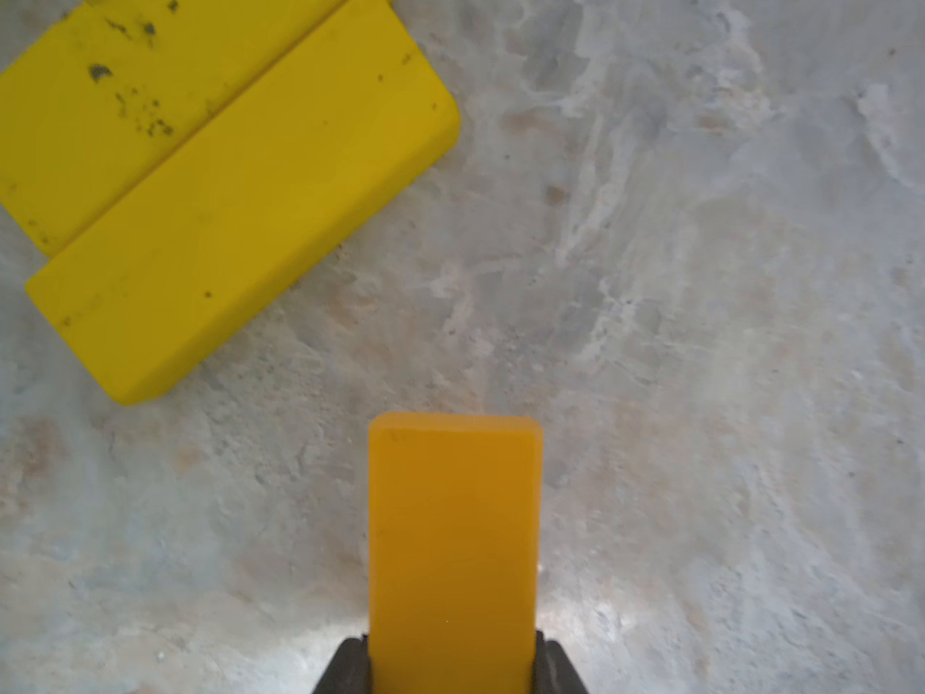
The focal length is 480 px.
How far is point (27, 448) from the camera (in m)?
0.102
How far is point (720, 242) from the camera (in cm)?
10.5
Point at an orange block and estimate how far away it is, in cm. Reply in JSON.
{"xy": [453, 469], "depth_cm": 7.5}
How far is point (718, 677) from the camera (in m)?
0.116
